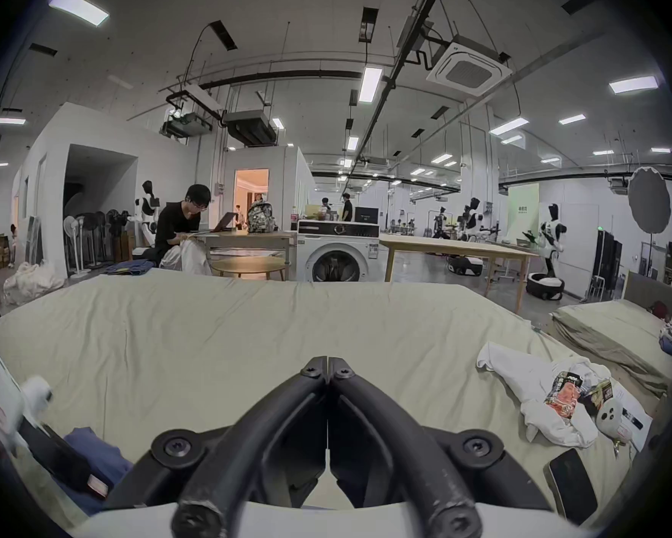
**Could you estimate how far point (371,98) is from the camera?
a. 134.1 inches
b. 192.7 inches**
a.

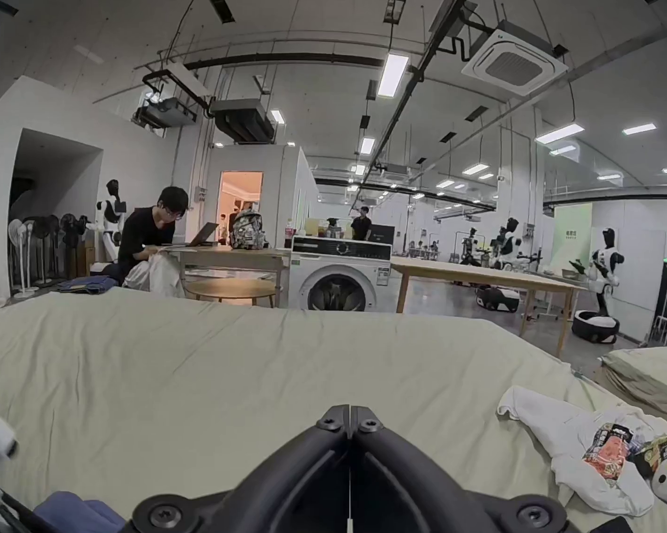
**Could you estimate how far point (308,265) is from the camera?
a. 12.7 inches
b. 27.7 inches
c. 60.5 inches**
c.

